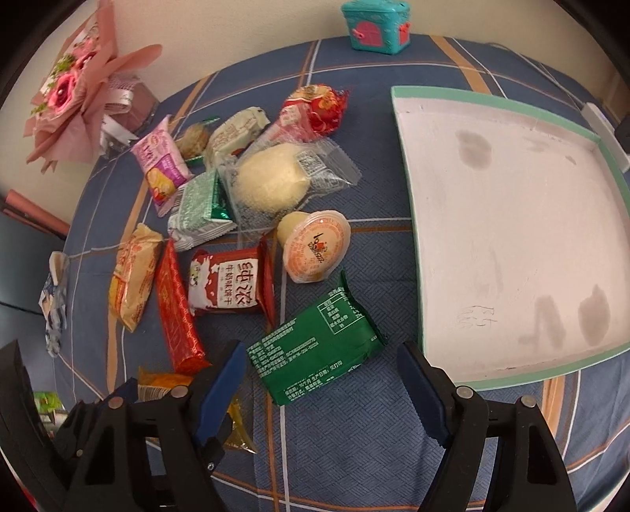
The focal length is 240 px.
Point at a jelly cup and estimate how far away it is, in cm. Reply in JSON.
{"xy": [315, 245], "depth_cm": 14.0}
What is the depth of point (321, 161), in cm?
14.7
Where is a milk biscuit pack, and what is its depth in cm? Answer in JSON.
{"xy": [224, 284], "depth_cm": 15.2}
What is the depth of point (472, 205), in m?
0.143
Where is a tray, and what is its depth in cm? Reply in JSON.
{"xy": [499, 226], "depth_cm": 13.5}
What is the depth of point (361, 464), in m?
0.121
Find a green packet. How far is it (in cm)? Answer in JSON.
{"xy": [319, 350], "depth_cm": 12.5}
